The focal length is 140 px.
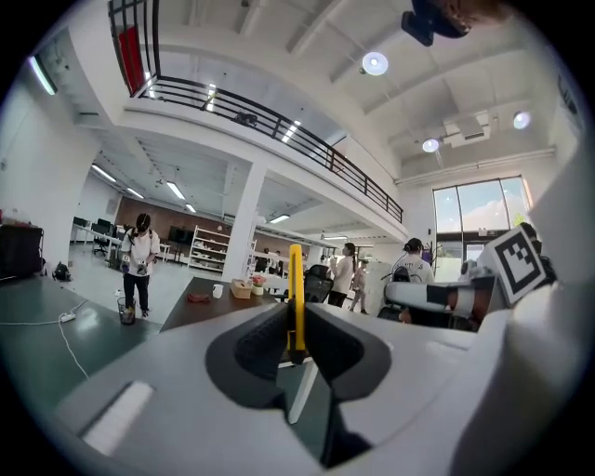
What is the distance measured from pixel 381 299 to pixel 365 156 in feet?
15.254

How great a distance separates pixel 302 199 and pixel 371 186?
1.956 meters

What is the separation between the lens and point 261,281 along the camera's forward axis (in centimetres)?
124.6

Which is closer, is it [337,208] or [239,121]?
[239,121]

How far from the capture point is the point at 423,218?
382.8 cm

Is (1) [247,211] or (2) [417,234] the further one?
(2) [417,234]

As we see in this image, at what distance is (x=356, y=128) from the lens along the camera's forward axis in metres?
3.176

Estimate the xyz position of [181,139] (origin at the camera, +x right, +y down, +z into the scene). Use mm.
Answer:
(-1411, -1222, 1239)

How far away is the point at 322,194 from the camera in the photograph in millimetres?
2254

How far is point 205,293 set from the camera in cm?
95.0

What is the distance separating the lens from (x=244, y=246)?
163.2cm

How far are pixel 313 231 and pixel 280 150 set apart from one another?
3.821 metres

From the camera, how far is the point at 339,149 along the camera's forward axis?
3.440 meters

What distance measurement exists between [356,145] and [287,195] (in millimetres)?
2584

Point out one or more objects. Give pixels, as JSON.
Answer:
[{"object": "knife", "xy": [296, 296]}]

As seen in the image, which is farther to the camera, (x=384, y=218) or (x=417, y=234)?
(x=417, y=234)

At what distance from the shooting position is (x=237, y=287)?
3.464ft

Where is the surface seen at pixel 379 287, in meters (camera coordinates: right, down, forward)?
(2.912, 1.719, 4.272)
